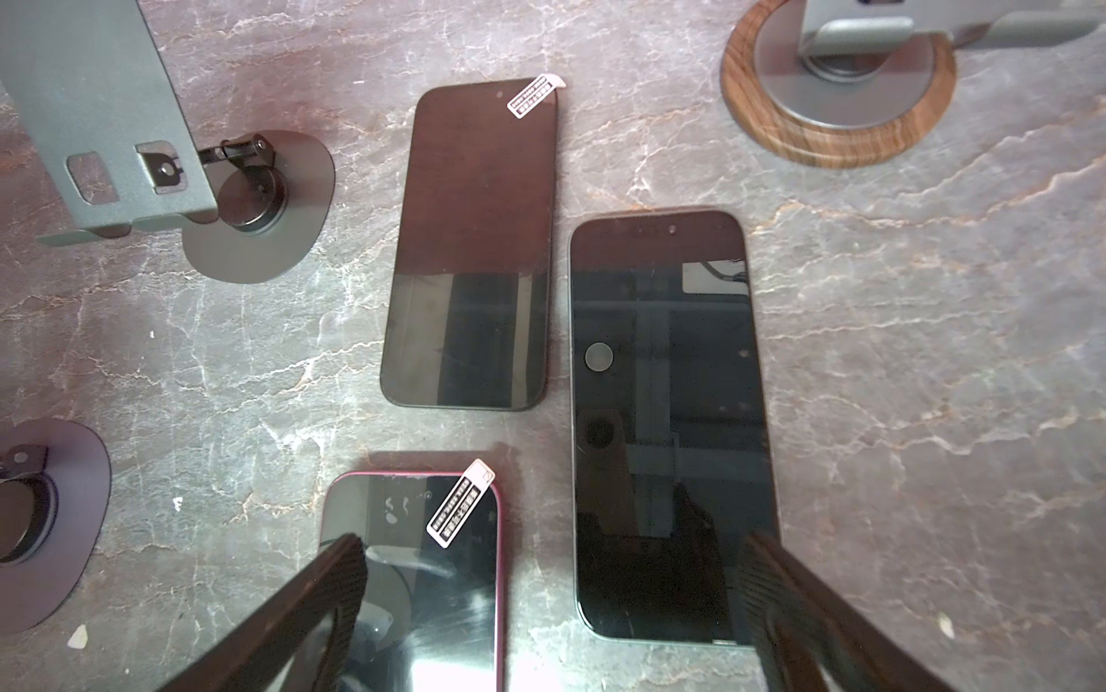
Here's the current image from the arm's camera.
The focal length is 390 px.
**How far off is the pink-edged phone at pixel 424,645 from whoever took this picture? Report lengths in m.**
It's roughly 0.135 m from the lens.

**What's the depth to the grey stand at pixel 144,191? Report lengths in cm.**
About 14.5 cm.

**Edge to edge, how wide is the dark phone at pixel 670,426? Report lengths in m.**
Around 0.068 m across.

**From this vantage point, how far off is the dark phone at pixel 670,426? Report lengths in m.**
The depth is 0.143 m.

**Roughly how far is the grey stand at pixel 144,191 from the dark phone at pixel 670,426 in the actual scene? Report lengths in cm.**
roughly 21.2 cm

